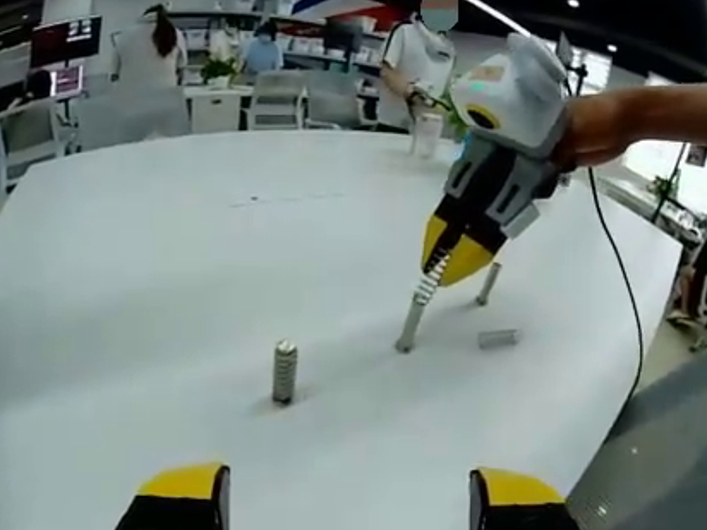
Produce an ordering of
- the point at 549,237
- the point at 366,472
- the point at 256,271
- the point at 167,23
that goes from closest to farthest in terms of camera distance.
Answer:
the point at 366,472, the point at 256,271, the point at 549,237, the point at 167,23

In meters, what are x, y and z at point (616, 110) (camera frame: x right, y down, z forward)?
(0.212, -0.134, 0.219)

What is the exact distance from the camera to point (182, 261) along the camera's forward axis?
0.403m

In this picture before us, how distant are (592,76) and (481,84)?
6.263 m

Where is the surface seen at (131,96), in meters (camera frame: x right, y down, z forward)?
(-0.785, -0.627, 1.025)

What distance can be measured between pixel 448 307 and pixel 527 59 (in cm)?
28.6

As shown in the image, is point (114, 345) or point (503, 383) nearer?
point (114, 345)

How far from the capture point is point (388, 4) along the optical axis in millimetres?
5220

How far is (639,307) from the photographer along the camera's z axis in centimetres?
51.9

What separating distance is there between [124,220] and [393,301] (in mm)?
418

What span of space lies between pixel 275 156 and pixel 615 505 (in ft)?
2.998

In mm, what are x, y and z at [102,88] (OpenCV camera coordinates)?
(-2081, -1557, 2246)

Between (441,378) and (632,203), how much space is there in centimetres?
345.5

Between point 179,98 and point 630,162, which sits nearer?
point 179,98

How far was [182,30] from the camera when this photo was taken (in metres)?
4.083

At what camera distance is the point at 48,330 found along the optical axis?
26.5 cm

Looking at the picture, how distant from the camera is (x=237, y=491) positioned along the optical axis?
0.189m

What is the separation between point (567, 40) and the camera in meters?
1.626

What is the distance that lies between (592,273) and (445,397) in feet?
1.677

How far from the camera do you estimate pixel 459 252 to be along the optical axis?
27.7 cm

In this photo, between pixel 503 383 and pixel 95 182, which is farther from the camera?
pixel 95 182

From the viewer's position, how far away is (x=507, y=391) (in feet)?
0.992

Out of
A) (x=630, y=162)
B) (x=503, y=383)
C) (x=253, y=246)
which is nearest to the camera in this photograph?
(x=503, y=383)
